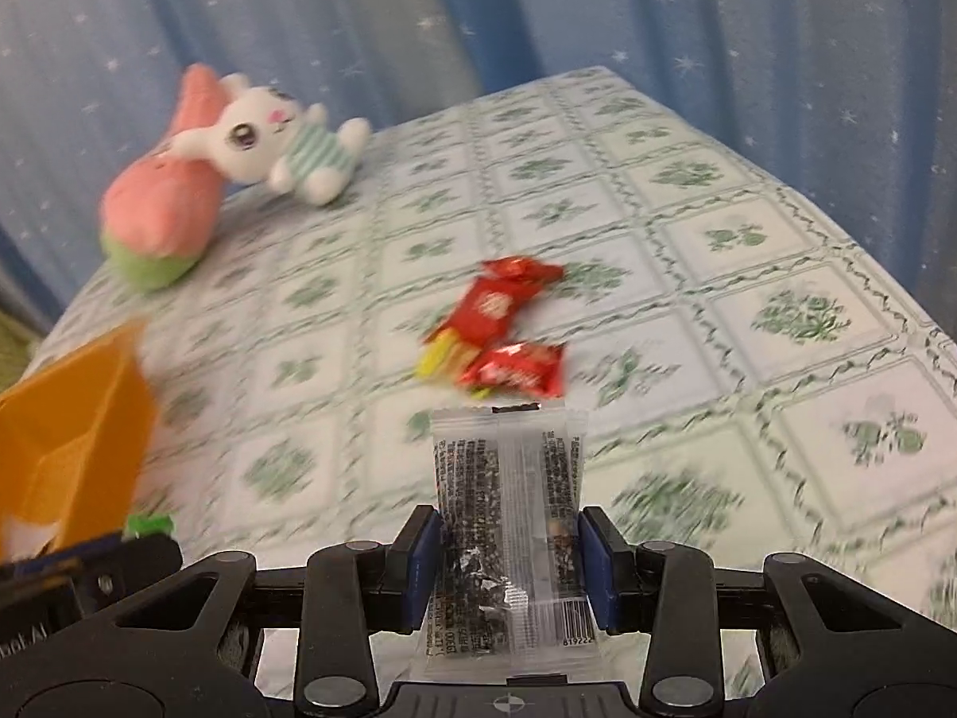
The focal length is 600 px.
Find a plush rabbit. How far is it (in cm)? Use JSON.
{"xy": [264, 137], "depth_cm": 52.1}
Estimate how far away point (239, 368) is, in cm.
40.8
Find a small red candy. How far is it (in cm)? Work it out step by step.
Location: (529, 367)
Edges: (471, 364), (561, 372)
Span in pixels = sqrt((561 - 471)^2 + (372 - 364)^2) = 90 px
Physical span: about 4.7 cm
Depth = focal length * physical span / span in pixels = 600 * 4.7 / 90 = 31.3 cm
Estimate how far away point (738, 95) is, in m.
0.738
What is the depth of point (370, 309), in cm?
40.7
